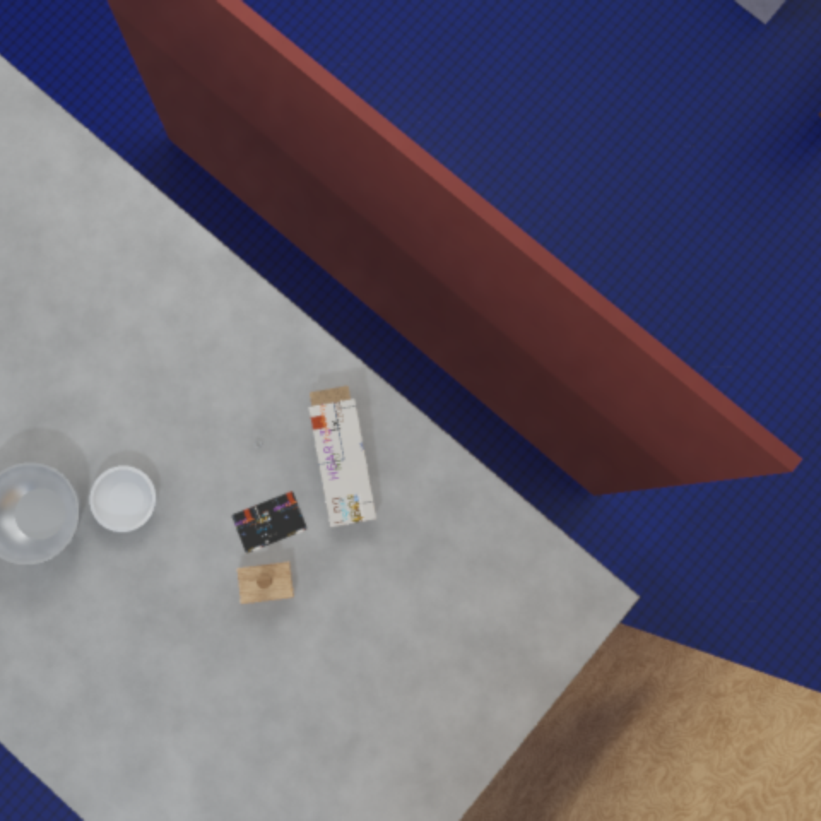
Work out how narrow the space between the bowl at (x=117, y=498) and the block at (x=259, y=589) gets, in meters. about 0.129 m
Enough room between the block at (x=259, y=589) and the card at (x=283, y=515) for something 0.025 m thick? nope
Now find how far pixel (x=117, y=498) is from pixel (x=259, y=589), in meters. about 0.220 m
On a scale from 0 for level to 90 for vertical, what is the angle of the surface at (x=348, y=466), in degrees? about 9°
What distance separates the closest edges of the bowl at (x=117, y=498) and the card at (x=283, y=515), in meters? about 0.099 m
